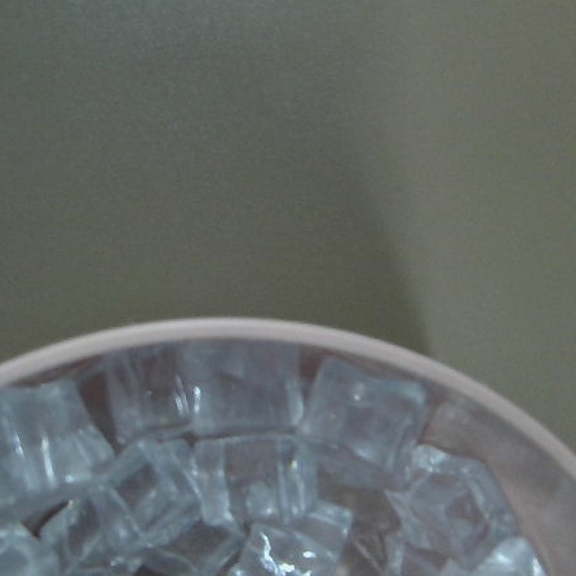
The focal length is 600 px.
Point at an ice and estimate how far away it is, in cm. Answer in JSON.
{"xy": [253, 478], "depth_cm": 16.6}
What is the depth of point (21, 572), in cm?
15.4
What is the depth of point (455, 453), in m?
0.195
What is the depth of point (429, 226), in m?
0.214
